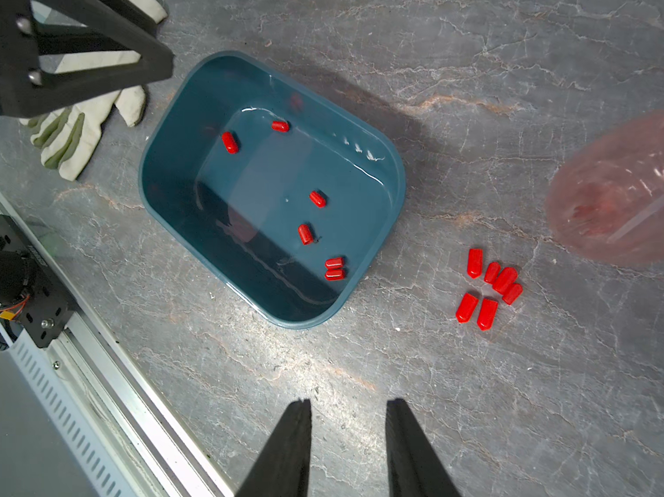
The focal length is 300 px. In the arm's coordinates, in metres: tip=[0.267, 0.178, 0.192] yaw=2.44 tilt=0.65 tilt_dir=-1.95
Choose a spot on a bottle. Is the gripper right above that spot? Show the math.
Bottle: at (645, 192)
Where the gripper would land: (396, 346)
Offset right in the image ≈ 0.140 m
Offset up in the image ≈ 0.093 m
Image right, in the arm's axes = (cos(yaw), sin(yaw)) = (cos(2.44), sin(2.44)) = (-0.764, 0.645)
Image up, in the arm's axes = (-sin(yaw), cos(yaw)) = (-0.645, -0.764)
Move = offset right × image right + offset up × image up = 0.140 × (-0.764, 0.645) + 0.093 × (-0.645, -0.764) = (-0.167, 0.019) m
Target = tip + move = (0.267, 0.178) + (-0.167, 0.019) = (0.100, 0.197) m
Length of the move = √((-0.167)² + 0.019²) = 0.168 m
Lined up (within 0.02 m)? 0.168 ≥ 0.02, so no
